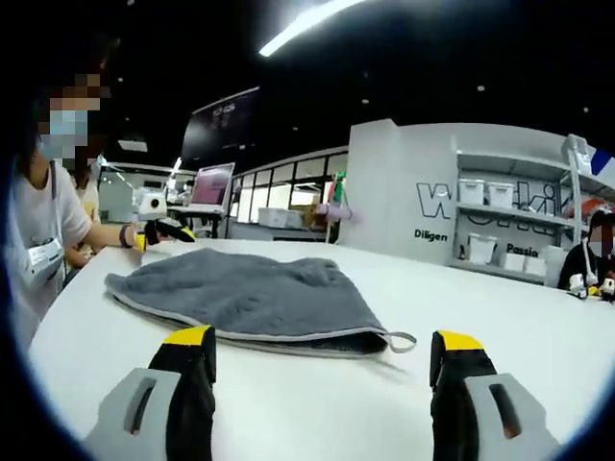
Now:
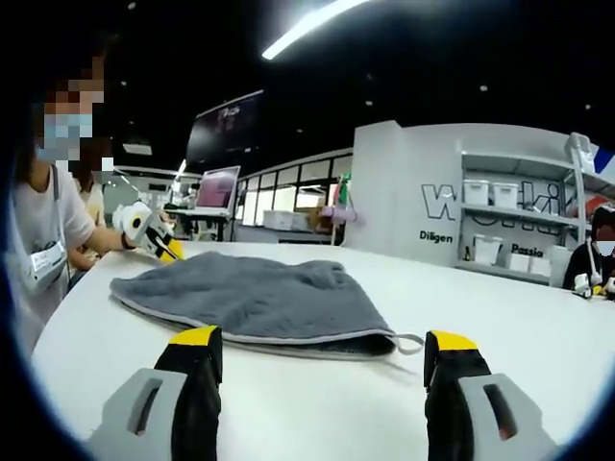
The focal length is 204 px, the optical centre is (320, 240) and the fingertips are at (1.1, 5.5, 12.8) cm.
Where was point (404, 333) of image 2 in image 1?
[397, 331]
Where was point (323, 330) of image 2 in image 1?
[315, 328]
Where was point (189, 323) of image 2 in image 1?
[182, 320]
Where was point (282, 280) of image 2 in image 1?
[276, 278]
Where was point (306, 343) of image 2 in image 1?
[297, 340]
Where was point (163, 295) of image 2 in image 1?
[157, 291]
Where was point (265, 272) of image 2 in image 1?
[258, 269]
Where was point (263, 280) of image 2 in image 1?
[256, 277]
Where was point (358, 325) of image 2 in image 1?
[350, 322]
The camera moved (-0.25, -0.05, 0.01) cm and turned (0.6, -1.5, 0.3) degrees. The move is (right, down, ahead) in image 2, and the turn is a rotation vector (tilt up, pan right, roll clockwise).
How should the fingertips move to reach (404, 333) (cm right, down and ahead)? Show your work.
Match in image 1: (397, 331)
Lens distortion: too large to triangulate
Depth ≈ 16.4 cm
Right of the camera ≈ 7.9 cm
Down from the camera ≈ 8.7 cm
From the fingertips = (right, down, depth) - fingertips = (7.9, 8.7, 16.4) - (1.1, 5.5, 12.8) = (6.8, 3.2, 3.6) cm
Between the fingers? no
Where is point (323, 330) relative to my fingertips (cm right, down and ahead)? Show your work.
Match in image 1: (315, 328)
Lens distortion: small
With the camera's turn undone = (315, 328) rotated by (-0.6, 1.5, -0.3) degrees = (321, 331)
Parallax in x = 321 - 323 = -2 px, too small to triangulate
Depth ≈ 18.5 cm
Right of the camera ≈ 0.3 cm
Down from the camera ≈ 8.8 cm
From the fingertips = (right, down, depth) - fingertips = (0.3, 8.8, 18.5) - (1.1, 5.5, 12.8) = (-0.8, 3.3, 5.7) cm
Between the fingers? no
